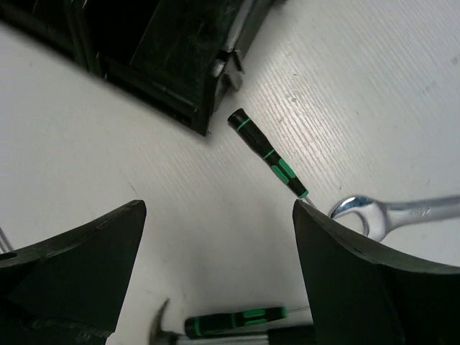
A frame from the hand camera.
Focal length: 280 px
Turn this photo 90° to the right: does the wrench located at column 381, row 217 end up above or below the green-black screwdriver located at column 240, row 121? Below
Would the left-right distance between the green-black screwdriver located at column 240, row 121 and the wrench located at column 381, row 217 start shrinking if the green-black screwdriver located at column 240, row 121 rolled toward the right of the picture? Yes
